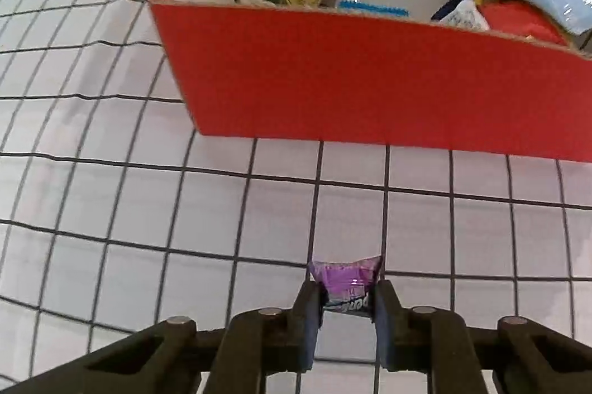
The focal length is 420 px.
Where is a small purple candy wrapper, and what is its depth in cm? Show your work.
Position in the image: (348, 284)
Endpoints: (345, 263), (350, 313)
Apparent size = √((350 − 345)² + (313 − 263)²) = 50 px
Real size ≈ 1.8 cm
Depth = focal length × real size / apparent size = 420 × 1.8 / 50 = 15.1 cm
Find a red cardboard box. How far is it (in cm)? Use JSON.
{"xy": [255, 72], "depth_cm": 17.6}
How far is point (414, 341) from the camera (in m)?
0.092
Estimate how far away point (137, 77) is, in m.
0.249
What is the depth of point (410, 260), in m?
0.219
